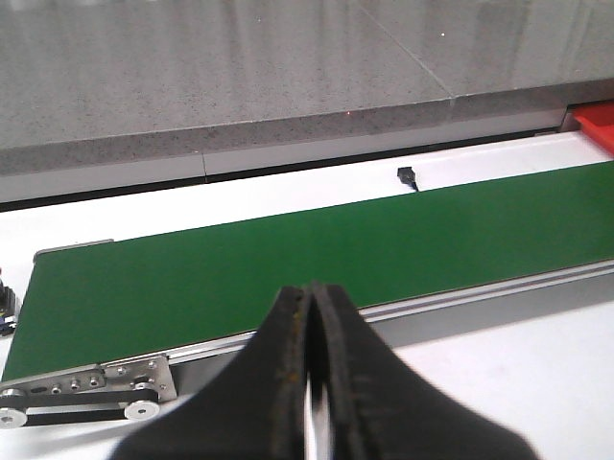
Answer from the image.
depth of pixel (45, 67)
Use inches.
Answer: Pixel (45, 67) sits about 31.5 inches away.
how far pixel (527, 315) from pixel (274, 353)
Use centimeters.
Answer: approx 48.6 centimeters
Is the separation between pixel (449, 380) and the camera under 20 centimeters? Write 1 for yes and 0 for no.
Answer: 0
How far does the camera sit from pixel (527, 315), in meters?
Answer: Depth: 0.499 meters.
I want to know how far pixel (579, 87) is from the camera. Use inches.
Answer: Roughly 28.6 inches from the viewpoint.
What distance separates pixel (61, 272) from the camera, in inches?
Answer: Close to 18.3 inches.
